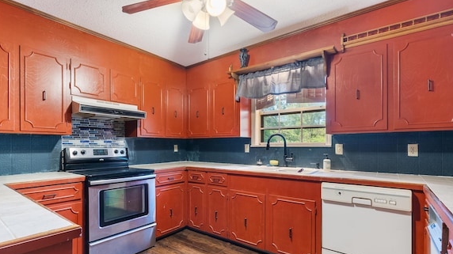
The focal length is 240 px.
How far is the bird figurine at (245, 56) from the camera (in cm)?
304.3
